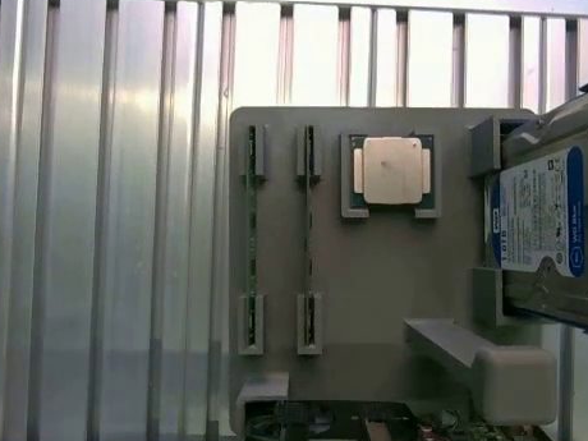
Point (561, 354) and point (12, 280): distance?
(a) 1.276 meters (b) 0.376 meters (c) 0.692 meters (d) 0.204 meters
b
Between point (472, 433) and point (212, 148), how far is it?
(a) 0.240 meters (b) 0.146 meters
a
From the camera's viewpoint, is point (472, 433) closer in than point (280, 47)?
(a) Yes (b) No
a
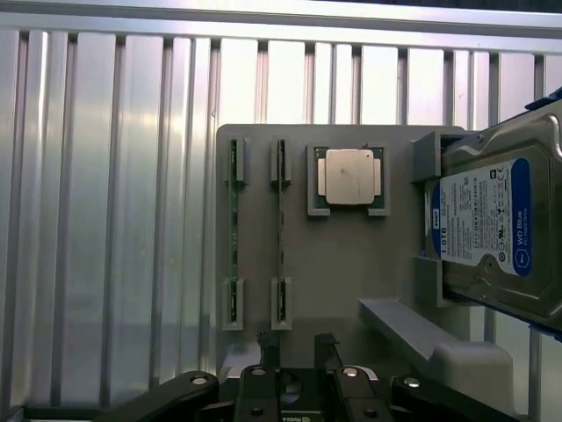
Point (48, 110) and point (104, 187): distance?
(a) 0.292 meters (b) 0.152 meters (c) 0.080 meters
c
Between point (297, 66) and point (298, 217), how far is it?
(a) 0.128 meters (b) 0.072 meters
a
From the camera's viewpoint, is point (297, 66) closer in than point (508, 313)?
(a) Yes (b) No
b
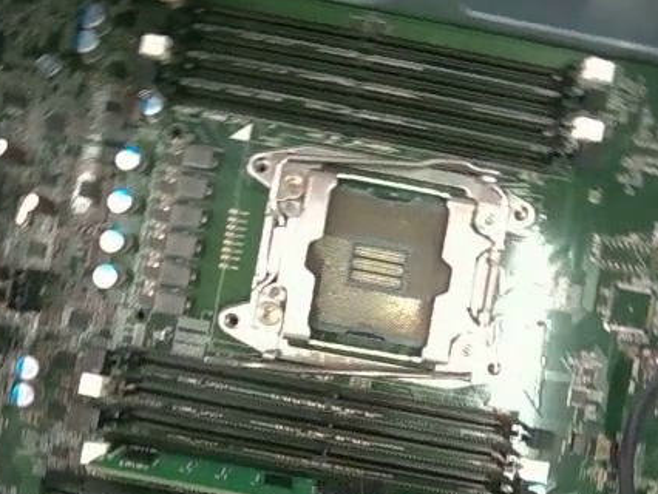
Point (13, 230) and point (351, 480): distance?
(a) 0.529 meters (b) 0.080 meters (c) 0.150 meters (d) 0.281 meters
c
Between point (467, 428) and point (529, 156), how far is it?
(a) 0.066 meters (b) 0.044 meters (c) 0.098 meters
c
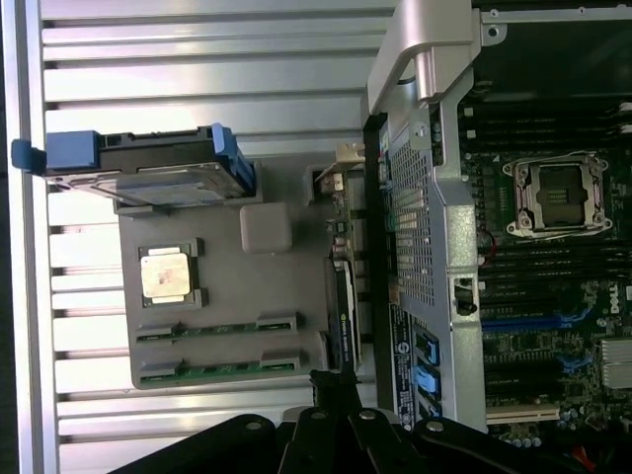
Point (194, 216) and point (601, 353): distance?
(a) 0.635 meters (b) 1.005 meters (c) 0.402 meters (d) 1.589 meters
c
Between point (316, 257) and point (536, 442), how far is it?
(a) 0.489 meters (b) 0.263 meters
b
